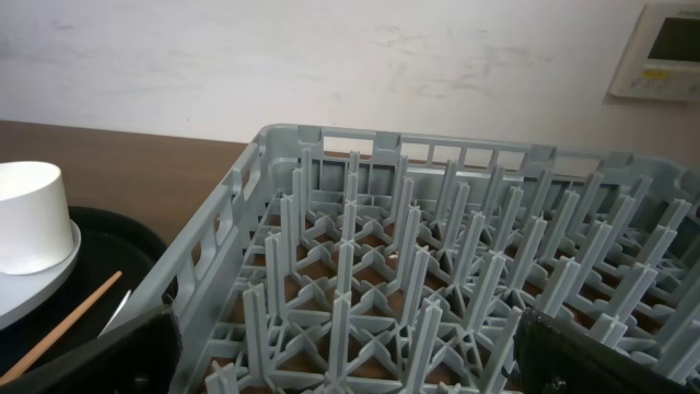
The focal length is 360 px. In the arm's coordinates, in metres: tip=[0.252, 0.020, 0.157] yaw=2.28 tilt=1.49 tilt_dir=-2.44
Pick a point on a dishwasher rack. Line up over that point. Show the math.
Dishwasher rack: pixel (438, 275)
Going straight down, the gripper lands: below the picture
Gap right in the picture ≈ 0.098 m
Gap up in the picture ≈ 0.199 m
Picture right, in the arm's axes = (cos(yaw), sin(yaw)) = (cos(2.28), sin(2.28)) = (-0.651, 0.759)
Picture up, in the arm's axes = (-sin(yaw), cos(yaw)) = (-0.759, -0.651)
Move = gap right × picture right + gap up × picture up = 0.098 × (-0.651, 0.759) + 0.199 × (-0.759, -0.651) = (-0.215, -0.055) m
Target = tip + move = (0.252, 0.020) + (-0.215, -0.055) = (0.037, -0.035) m
Distance to move = √((-0.215)² + (-0.055)²) = 0.222 m
Lined up before the move (within 0.02 m)? 0.222 ≥ 0.02, so no
